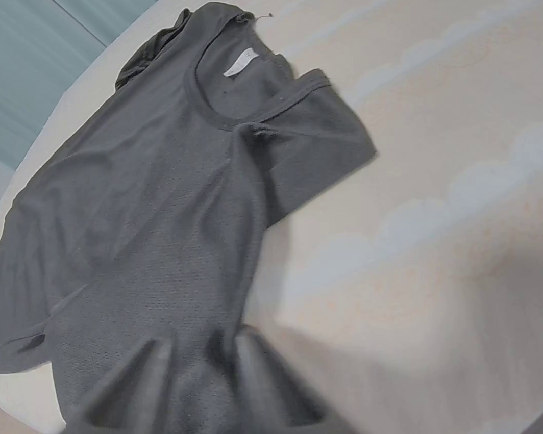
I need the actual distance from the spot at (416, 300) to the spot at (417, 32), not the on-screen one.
Just about 141 mm.
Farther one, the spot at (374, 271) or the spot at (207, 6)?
The spot at (207, 6) is further.
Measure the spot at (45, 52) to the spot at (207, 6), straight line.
About 1704 mm, straight-line.
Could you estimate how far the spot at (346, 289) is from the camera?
The spot at (346, 289) sits about 94 mm away.
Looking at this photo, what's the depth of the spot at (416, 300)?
Maybe 83 mm.
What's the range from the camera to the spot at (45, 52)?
1055 mm.
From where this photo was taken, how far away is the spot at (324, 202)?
It's 112 mm away.
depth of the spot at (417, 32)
It's 128 mm away.
